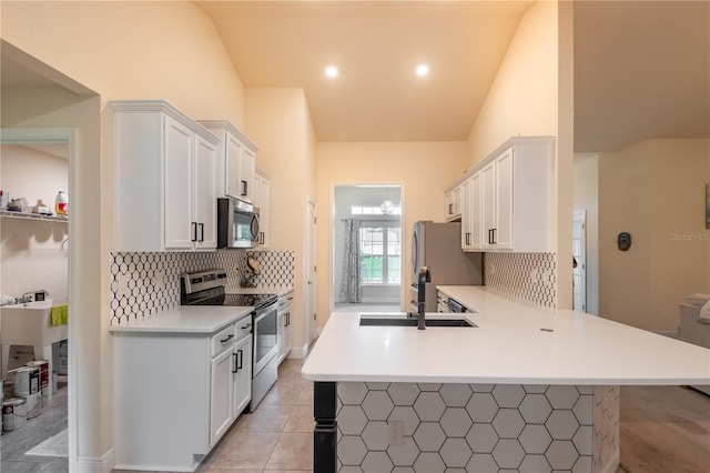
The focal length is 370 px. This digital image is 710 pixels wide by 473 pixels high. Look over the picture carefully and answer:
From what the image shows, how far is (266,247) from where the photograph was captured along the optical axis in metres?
4.61

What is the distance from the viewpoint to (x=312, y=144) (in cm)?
540

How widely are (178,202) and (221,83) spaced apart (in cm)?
212

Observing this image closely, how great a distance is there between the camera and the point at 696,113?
4785mm

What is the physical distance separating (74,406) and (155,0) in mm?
2879

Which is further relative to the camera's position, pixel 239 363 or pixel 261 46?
pixel 261 46

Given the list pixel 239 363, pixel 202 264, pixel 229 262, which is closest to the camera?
pixel 239 363

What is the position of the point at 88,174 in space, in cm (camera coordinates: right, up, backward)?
(-161, 37, -222)

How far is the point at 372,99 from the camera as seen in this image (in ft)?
16.2

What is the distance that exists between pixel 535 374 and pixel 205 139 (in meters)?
2.73

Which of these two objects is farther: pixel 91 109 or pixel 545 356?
pixel 91 109

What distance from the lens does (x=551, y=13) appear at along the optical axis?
2967 mm

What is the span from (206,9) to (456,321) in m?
3.75

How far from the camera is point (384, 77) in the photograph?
14.9ft

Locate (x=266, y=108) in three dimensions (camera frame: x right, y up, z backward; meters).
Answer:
(-1.14, 1.66, -4.75)

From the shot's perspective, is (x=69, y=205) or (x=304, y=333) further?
(x=304, y=333)

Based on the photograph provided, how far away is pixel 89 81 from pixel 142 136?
38cm

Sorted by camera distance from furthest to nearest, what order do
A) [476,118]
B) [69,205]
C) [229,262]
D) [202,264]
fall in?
[476,118] → [229,262] → [202,264] → [69,205]

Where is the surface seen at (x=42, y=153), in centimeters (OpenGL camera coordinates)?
(-341, 90, -402)

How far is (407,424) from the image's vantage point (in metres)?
2.02

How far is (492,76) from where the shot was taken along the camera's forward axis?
4480 millimetres

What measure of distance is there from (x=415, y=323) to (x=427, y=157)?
4.05 m

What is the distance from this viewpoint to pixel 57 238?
4.06 m
